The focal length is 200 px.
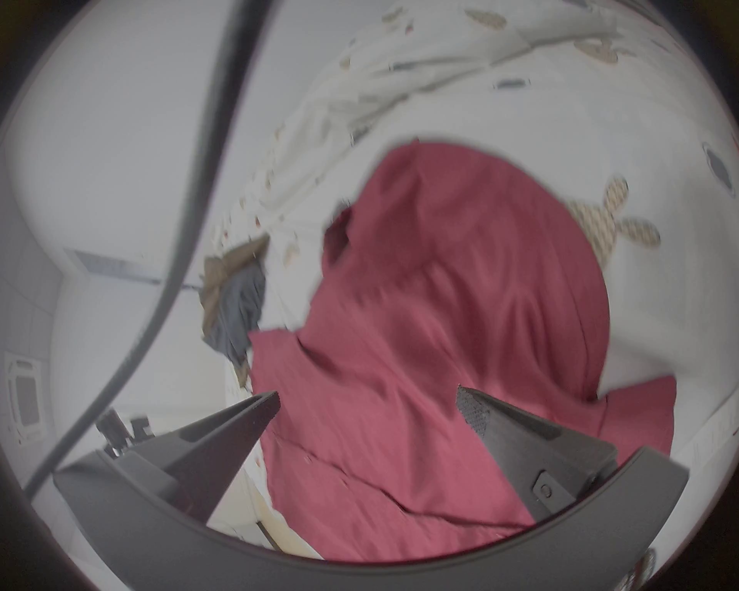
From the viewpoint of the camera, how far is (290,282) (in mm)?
374

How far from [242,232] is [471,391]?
1.007 metres

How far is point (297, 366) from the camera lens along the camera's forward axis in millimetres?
212

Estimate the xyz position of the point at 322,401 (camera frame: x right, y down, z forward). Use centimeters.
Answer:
(-5.4, 12.1, 21.1)

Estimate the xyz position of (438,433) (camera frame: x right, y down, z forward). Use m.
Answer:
(0.052, 0.104, 0.128)

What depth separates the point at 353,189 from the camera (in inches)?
10.90

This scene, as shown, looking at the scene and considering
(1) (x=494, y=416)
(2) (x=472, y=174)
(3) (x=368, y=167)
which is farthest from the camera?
(3) (x=368, y=167)

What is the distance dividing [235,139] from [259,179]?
396mm

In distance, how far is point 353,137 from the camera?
29.9cm

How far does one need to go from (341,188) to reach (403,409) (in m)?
0.319

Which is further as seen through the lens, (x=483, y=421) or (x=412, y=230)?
(x=412, y=230)

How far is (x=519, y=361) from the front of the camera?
8.7 centimetres

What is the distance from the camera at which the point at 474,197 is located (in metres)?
0.091

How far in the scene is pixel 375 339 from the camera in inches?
5.15

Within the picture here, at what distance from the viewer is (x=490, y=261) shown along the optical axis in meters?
0.103

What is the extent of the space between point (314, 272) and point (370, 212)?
8.38 inches

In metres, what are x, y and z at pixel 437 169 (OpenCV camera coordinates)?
(0.037, -0.069, 0.094)

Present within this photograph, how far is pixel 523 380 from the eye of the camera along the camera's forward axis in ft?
0.277

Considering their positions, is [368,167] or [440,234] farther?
[368,167]

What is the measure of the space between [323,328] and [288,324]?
0.749 ft

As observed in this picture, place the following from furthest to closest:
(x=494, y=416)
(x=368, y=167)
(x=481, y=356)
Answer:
1. (x=368, y=167)
2. (x=481, y=356)
3. (x=494, y=416)

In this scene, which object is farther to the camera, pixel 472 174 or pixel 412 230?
pixel 412 230

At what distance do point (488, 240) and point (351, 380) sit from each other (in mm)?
157
